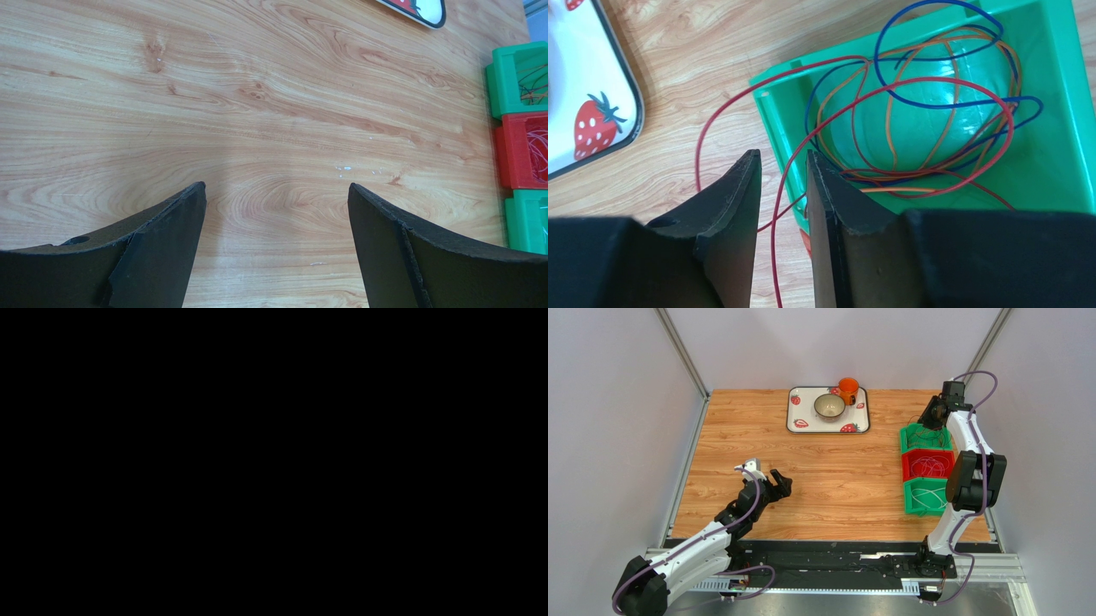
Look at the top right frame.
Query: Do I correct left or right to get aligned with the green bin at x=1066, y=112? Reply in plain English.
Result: To grasp the green bin at x=1066, y=112, the jaws have to slide right.
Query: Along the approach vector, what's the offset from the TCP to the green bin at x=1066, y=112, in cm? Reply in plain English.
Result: Moving straight along its axis, the tool tip reaches the level of the green bin at x=1066, y=112 after 1.5 cm.
